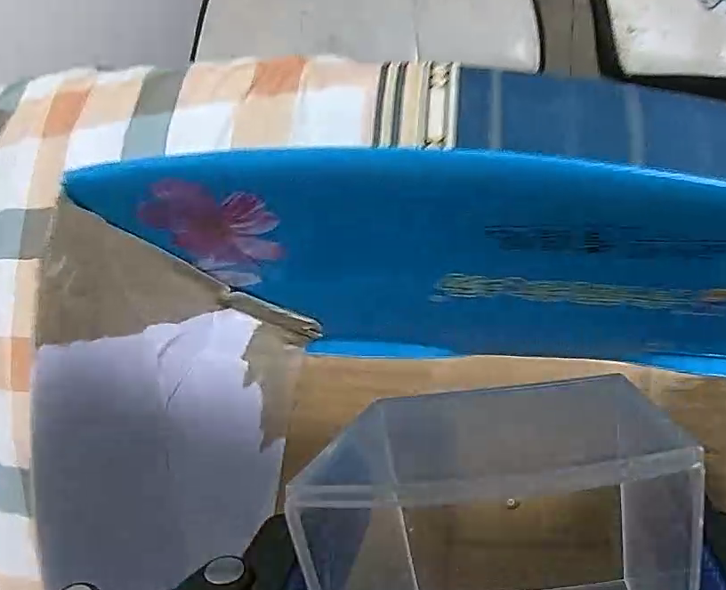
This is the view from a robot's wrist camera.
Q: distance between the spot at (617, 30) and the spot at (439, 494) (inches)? 24.2 in
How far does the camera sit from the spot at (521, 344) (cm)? 20.9 cm
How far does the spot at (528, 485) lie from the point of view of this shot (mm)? 80 mm
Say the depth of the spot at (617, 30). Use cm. 52.3 cm
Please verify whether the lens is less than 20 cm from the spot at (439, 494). Yes
